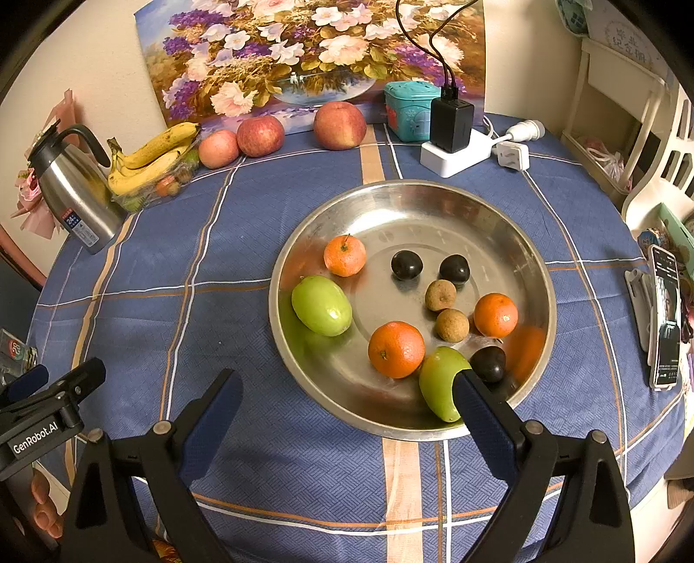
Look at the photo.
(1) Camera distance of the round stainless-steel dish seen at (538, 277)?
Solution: 18.4 centimetres
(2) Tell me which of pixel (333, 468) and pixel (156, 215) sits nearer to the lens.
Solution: Pixel (333, 468)
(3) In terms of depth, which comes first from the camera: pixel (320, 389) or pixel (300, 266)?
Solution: Pixel (320, 389)
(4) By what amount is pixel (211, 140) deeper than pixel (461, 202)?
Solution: 9.8 centimetres
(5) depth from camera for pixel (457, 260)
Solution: 21.2 centimetres
